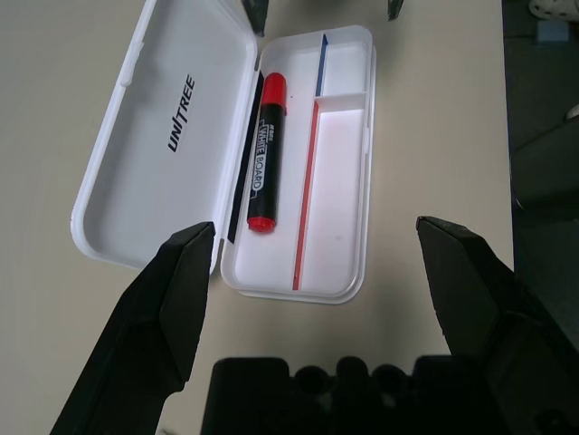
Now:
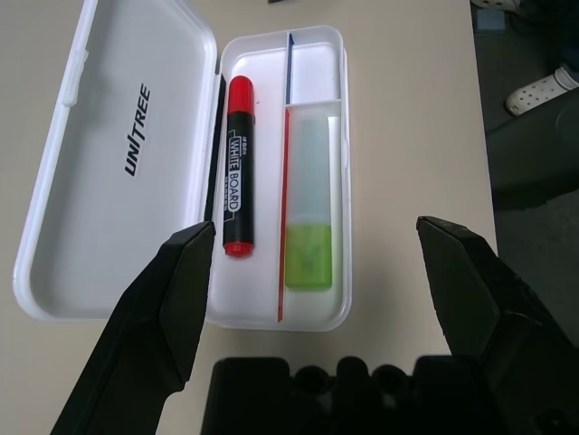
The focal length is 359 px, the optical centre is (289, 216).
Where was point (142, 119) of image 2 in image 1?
[186, 104]
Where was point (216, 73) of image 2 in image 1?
[255, 70]
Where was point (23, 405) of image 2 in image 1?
[71, 348]
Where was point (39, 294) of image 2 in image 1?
[89, 237]
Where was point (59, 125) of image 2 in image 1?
[116, 101]
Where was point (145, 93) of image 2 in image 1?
[190, 83]
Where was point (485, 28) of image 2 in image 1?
[546, 40]
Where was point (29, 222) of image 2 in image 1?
[86, 177]
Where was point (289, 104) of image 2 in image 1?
[318, 96]
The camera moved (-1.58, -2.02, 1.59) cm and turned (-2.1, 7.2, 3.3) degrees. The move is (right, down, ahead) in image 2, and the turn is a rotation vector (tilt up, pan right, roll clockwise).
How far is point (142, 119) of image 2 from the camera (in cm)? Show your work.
Same point in image 1: (186, 104)
Lens distortion: small
With the camera's turn undone = (186, 104) rotated by (2.1, -7.2, -3.3) degrees = (126, 92)
Shift in y = 92 - 119 = -27 px
Pixels from centre = 92 - 216 = -124 px
Depth = (focal length · move down - pixels from centre · move ahead) / shift = (359 · (-2.02) - (-124) · 1.59) / (-27) = (-725.18 - (-197.16)) / (-27) = -528.02 / (-27) = 19.6 cm
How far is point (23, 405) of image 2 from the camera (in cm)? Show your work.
Same point in image 1: (71, 348)
Lens distortion: small
With the camera's turn undone = (71, 348) rotated by (2.1, -7.2, -3.3) degrees = (16, 359)
Shift in y = 359 - 405 = -46 px
Pixels from centre = 359 - 216 = 143 px
Depth = (focal length · move down - pixels from centre · move ahead) / shift = (359 · (-2.02) - 143 · 1.59) / (-46) = (-725.18 - 227.37) / (-46) = -952.55 / (-46) = 20.7 cm
